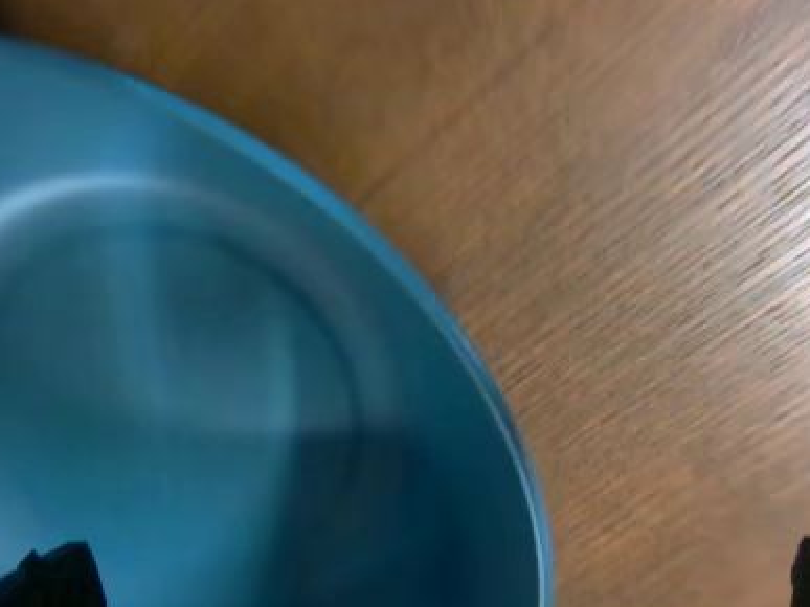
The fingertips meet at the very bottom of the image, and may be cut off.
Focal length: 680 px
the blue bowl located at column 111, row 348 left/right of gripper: left
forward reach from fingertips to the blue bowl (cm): 7
